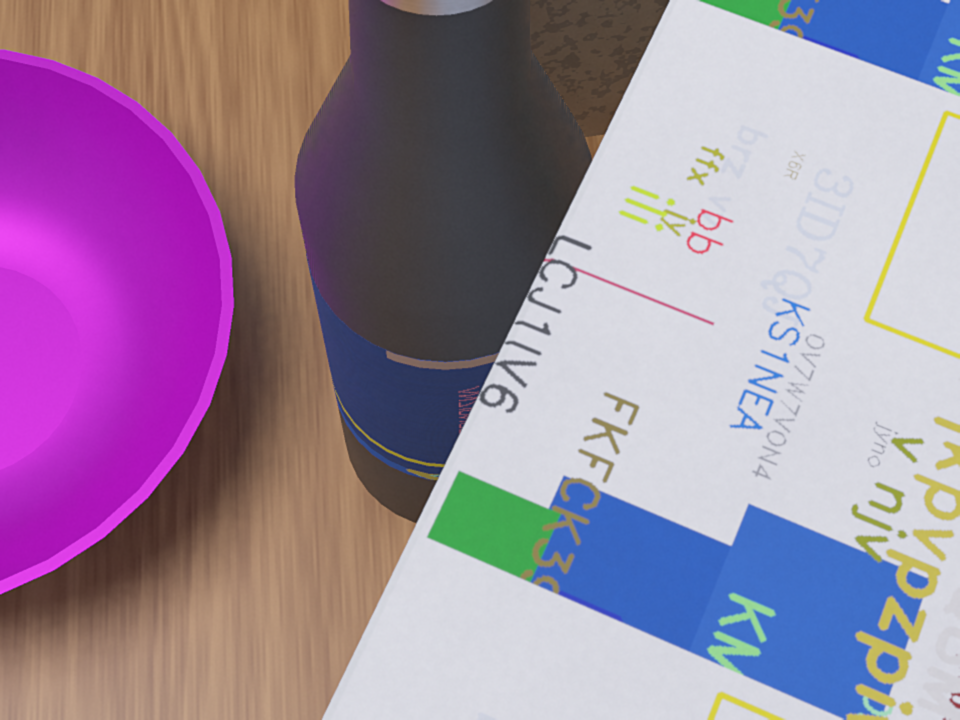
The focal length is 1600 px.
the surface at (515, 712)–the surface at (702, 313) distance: 0.042 meters
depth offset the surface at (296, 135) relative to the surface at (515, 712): 0.345 meters
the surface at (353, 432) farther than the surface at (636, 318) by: 0.248 meters
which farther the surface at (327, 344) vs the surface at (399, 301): The surface at (327, 344)
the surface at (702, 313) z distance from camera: 0.153 meters
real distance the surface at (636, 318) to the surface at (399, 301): 0.157 meters
